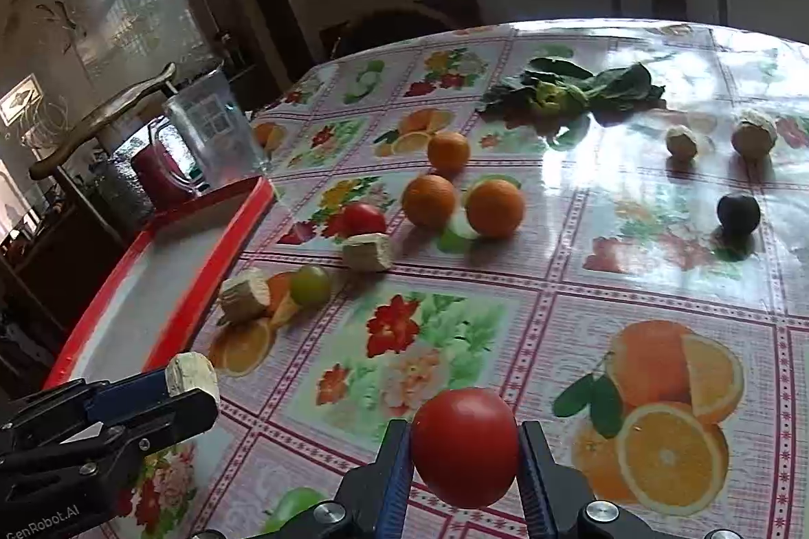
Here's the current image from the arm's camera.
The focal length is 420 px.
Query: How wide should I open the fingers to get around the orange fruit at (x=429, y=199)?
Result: About 1.4 inches.
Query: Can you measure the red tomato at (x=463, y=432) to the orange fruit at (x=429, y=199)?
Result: About 7.5 inches.
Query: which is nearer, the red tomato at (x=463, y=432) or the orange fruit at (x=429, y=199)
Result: The red tomato.
